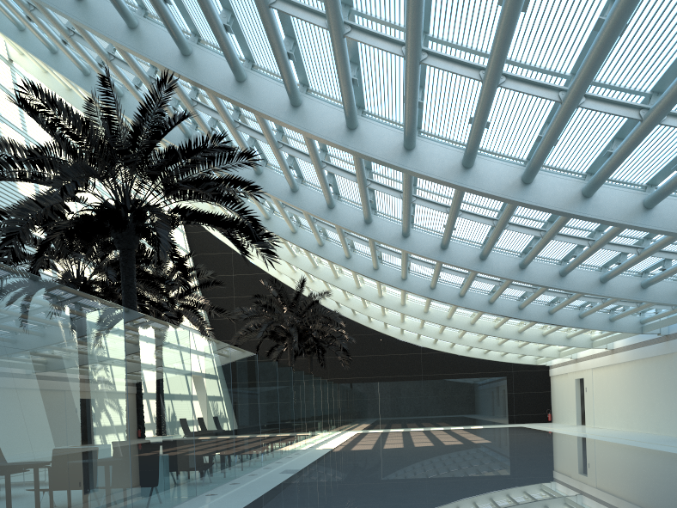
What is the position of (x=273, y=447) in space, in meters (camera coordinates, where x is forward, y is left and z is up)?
(18.78, 1.69, -4.90)

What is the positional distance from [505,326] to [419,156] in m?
18.7

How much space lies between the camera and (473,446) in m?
22.4

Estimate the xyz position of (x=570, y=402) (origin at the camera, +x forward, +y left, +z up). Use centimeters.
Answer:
(3629, -1159, -725)

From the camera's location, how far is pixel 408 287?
79.1 ft

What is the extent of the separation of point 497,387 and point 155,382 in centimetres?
3258

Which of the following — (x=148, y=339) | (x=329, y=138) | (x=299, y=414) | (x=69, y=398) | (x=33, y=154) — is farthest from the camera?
(x=299, y=414)

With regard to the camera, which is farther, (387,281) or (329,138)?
(387,281)

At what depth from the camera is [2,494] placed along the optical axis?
19.6ft

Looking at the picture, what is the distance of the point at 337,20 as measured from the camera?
30.1ft

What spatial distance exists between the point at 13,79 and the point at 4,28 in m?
6.75

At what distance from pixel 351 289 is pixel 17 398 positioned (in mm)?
24167

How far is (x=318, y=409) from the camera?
2971cm

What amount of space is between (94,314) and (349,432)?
104 feet

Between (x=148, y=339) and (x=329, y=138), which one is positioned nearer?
(x=148, y=339)

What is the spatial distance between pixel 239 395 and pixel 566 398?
2647 cm

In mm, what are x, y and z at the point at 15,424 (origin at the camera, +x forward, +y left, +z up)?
(6370, 2759, -1441)

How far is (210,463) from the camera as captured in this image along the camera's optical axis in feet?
41.1

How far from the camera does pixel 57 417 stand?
715cm

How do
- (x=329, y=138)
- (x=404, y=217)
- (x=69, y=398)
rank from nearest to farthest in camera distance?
(x=69, y=398)
(x=329, y=138)
(x=404, y=217)

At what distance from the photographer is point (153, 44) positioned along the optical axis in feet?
42.5

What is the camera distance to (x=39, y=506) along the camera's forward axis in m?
6.57

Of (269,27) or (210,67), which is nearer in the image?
(269,27)
